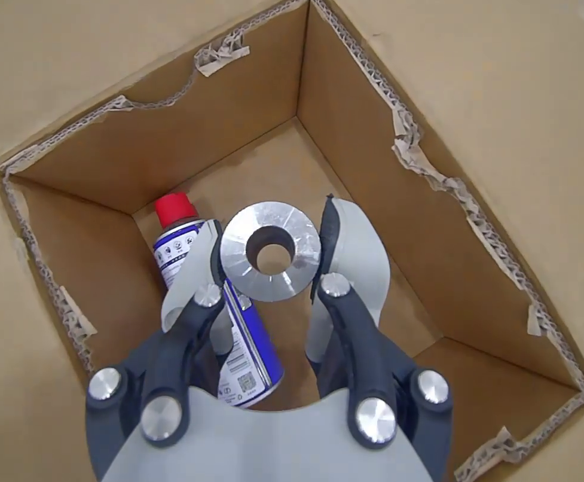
### How far off is the spot at (31, 398) from whoever took this picture? [cm] Round it. Number only.
14

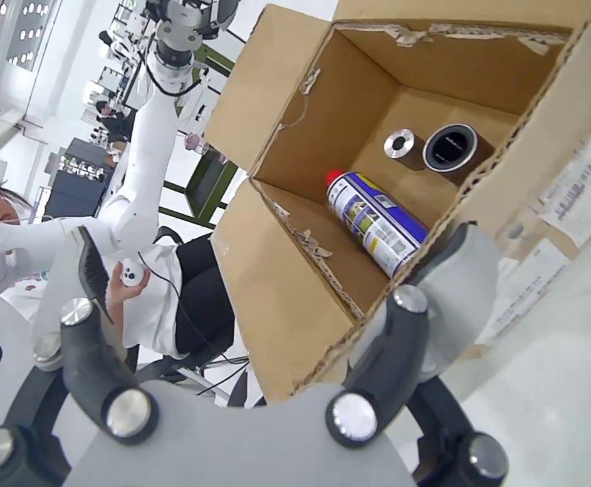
### How far off is the spot at (47, 128) from whoever took this picture? [cm] Round it. Number only.
512

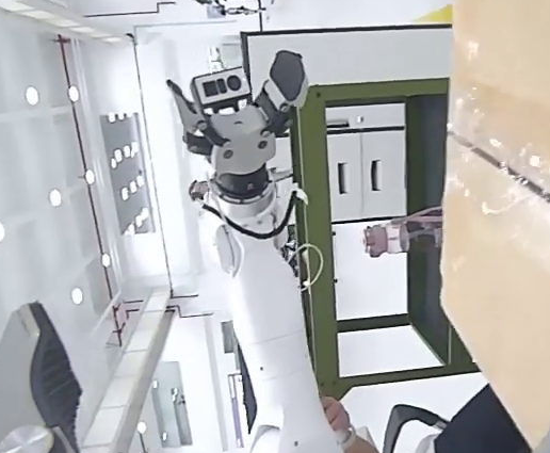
### How far off is the spot at (191, 360) from whoever took this picture? [cm] Round it. Number only.
652

